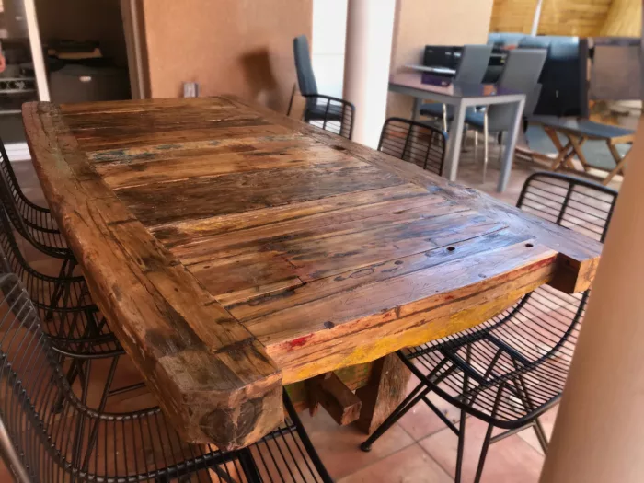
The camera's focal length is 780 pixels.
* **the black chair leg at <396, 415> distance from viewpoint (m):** 2.50
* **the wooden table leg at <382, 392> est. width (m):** 0.13
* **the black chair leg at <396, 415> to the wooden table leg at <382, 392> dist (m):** 0.16
